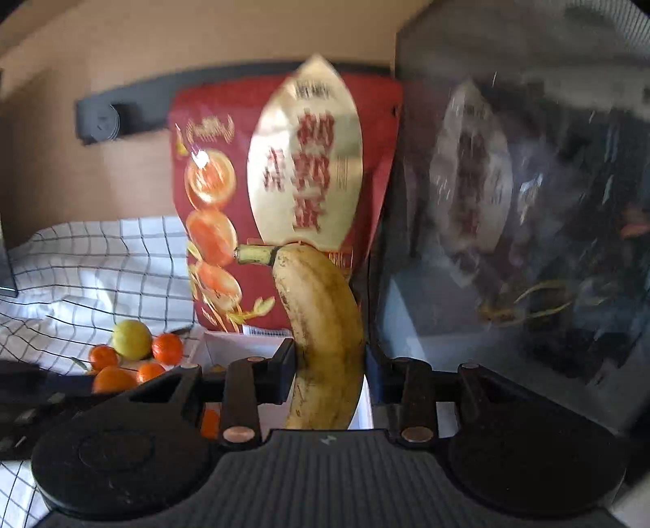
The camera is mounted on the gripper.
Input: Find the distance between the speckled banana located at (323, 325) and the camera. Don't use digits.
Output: Five inches.
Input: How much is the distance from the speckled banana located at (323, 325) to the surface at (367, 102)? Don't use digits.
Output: Ten inches.
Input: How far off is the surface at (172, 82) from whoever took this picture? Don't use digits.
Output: Twelve inches.
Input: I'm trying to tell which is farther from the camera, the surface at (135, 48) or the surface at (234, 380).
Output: The surface at (135, 48).
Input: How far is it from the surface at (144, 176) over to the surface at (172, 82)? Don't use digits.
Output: Six inches.
